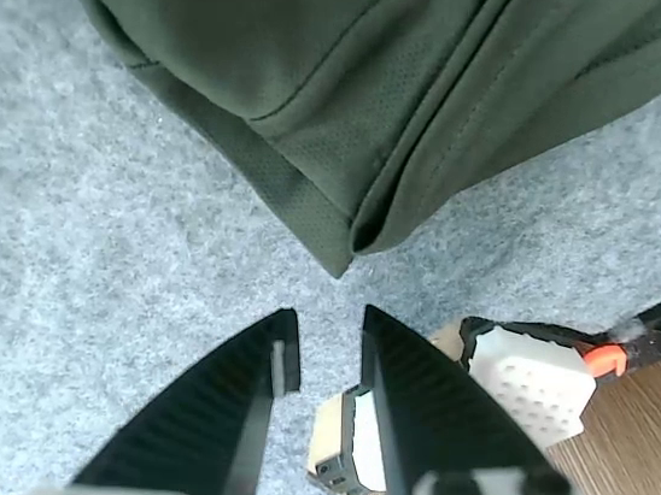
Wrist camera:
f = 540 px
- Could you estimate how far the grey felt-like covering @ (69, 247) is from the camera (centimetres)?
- It's roughly 15.1 cm from the lens.
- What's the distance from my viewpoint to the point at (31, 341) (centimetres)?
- 17.2 cm from the camera.
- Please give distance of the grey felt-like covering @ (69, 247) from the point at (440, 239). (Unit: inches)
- My estimate is 4.4 in.
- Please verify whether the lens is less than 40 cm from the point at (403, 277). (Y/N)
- Y
